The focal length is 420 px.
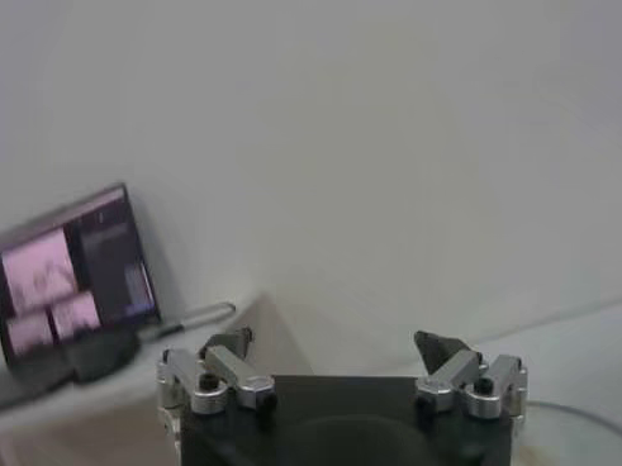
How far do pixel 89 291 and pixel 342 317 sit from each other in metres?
0.469

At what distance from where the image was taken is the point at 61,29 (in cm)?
77.4

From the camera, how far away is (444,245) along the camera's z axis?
0.672 meters

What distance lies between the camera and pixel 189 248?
2.540ft

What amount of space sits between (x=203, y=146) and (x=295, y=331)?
36.8 cm

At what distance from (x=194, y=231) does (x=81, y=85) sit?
1.137 feet

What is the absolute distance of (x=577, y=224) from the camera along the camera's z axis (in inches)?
24.58

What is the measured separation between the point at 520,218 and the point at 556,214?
2.09 inches

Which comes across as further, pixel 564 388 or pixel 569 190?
pixel 569 190

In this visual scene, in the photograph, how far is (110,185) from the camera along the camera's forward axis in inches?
31.29

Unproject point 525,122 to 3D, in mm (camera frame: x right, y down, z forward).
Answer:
(326, -168, 625)

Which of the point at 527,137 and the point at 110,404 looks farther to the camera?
the point at 527,137

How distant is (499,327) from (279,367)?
1.273ft

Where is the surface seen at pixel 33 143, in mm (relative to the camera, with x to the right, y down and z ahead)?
(-542, -174, 819)

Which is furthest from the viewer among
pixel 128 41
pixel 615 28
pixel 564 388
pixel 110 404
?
pixel 128 41

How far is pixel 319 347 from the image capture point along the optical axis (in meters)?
0.741

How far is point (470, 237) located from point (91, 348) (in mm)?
558

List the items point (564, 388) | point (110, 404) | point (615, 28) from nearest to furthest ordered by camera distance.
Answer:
point (110, 404) → point (564, 388) → point (615, 28)

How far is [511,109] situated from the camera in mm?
628

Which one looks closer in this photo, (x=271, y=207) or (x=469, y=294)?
(x=469, y=294)

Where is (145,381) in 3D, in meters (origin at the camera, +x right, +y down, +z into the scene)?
(-0.164, 0.148, 0.414)

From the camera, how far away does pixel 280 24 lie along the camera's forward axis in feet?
2.257

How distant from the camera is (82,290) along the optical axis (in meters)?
0.776
